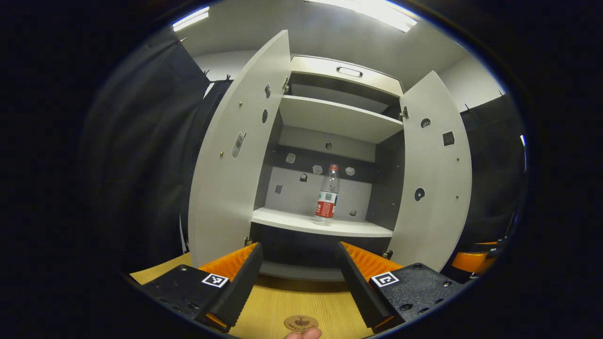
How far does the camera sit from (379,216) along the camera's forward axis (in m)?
0.54

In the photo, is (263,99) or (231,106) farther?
(263,99)

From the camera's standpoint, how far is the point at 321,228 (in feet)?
1.36

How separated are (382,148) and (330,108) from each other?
0.35 metres

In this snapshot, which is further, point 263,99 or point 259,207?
point 259,207

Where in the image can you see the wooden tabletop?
(288,301)

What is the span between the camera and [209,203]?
182mm

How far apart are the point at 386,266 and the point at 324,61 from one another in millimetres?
764

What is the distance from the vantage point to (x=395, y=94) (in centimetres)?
46.3

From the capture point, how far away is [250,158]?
0.32 meters

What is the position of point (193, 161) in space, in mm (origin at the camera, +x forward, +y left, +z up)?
(833, 720, 76)

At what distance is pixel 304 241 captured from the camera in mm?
634

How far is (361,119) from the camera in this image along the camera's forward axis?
20.16 inches

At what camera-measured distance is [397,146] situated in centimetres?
50.6

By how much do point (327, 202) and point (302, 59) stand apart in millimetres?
693

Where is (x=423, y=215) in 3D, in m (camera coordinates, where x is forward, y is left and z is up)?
(0.282, -0.325, -0.133)

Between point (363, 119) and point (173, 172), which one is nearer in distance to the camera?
point (363, 119)

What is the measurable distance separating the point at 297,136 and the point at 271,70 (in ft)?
1.44
